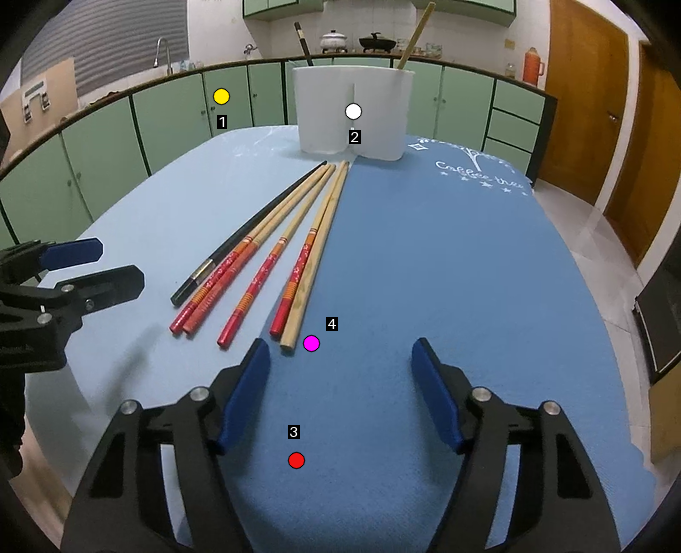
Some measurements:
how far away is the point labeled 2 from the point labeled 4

around 28.5 cm

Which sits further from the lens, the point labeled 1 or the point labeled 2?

the point labeled 1

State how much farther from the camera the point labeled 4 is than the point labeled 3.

around 4.1 cm

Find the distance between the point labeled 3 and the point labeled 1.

around 190.9 cm

